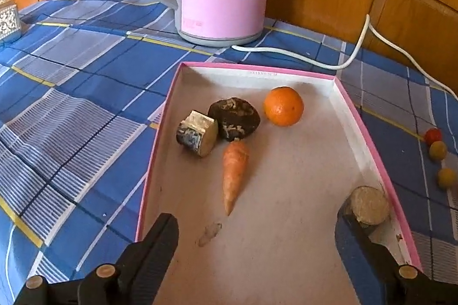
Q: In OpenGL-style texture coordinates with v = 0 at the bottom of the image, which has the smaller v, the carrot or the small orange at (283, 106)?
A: The carrot
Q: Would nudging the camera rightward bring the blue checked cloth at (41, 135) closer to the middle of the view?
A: No
